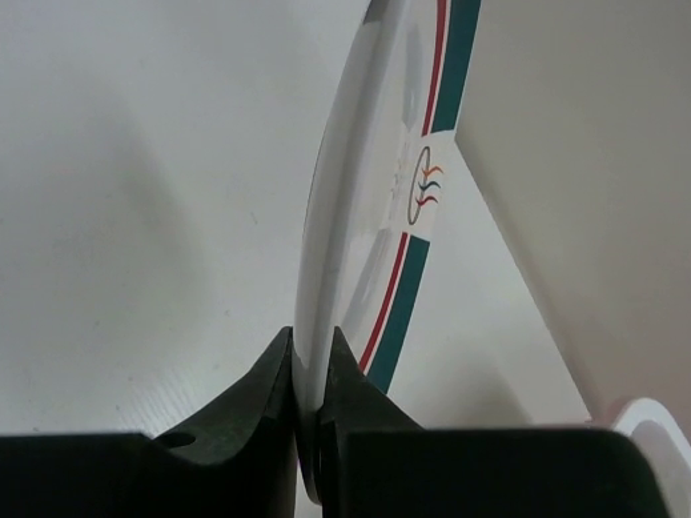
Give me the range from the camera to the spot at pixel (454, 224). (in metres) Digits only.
0.554
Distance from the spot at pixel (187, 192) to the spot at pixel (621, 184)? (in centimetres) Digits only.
39.1
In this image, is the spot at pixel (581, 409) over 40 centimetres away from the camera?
Yes.
